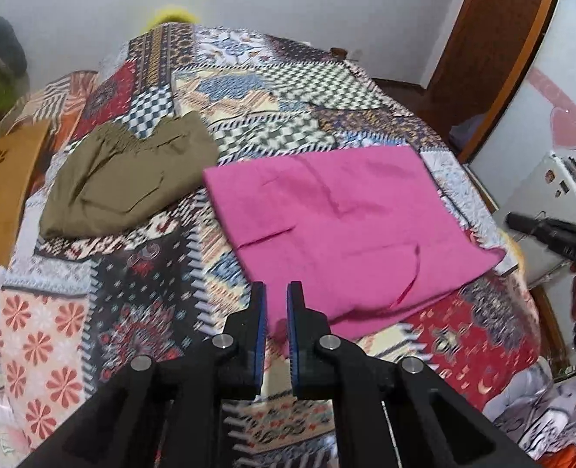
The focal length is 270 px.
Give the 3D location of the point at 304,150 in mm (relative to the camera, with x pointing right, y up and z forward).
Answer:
(23, 113, 350)

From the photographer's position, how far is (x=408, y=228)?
0.26m

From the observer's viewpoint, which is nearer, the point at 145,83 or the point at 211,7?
the point at 145,83

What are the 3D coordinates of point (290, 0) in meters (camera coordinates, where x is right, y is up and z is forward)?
(0.027, 1.336, 1.092)

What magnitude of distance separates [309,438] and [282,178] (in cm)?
22.0

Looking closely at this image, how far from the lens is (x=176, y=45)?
1.612 ft

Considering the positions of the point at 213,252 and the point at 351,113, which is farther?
the point at 351,113

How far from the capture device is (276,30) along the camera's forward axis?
1255 mm

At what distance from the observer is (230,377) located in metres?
0.07

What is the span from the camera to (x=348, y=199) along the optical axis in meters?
0.26

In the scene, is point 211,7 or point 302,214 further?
point 211,7

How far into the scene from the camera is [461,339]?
0.572 feet

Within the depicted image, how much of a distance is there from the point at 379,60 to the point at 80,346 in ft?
7.51

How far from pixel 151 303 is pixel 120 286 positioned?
0.160ft

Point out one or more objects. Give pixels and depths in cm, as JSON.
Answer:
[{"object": "folded olive-green garment", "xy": [126, 178], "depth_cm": 29.0}, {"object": "patchwork-quilted bed", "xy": [174, 281], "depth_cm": 20.9}, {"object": "magenta cotton pants", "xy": [347, 230], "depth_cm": 23.7}]

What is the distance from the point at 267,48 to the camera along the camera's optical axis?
583mm

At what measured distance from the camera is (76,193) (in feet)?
0.81

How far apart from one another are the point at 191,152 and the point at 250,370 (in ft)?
0.98
